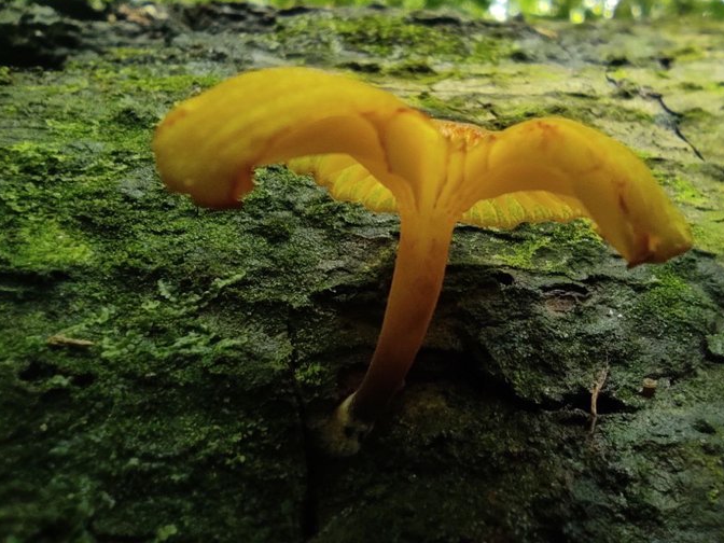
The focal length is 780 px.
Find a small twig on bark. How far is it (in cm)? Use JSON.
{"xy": [596, 395], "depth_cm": 10.1}
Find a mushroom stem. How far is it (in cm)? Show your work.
Location: (404, 312)
Opposite edges: (367, 425), (436, 218)
Size in the image = √((436 - 367)² + (425 - 218)²) = 218 px
Real size ≈ 2.5 cm
Depth = focal length × real size / size in the image = 780 × 2.5 / 218 = 8.9 cm
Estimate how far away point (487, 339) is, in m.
0.105
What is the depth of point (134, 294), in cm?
10.1
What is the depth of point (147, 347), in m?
0.094
